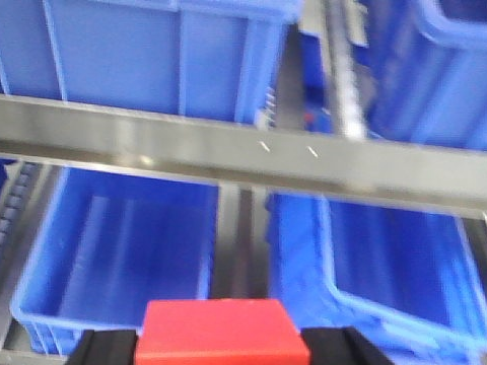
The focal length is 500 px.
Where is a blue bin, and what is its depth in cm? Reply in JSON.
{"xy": [125, 242], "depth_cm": 113.5}
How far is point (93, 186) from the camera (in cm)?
119.8
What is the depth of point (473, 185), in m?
0.634
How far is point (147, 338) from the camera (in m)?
0.103
